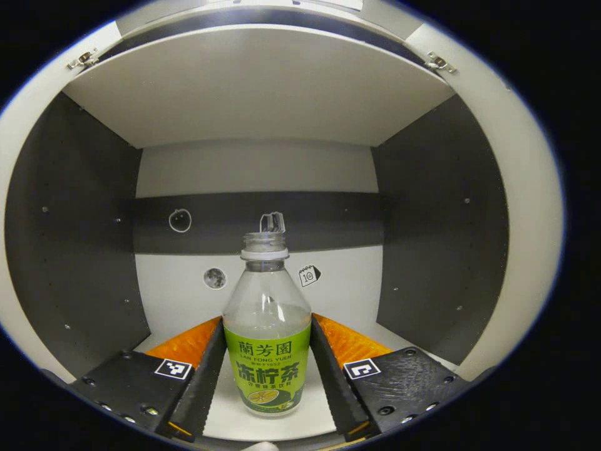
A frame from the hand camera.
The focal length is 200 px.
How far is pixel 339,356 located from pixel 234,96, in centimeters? Approximately 30.9 cm.
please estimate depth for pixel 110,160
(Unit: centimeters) Approximately 18.9 cm.
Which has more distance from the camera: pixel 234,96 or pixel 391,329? Pixel 391,329.
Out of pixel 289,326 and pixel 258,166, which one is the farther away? Pixel 258,166.
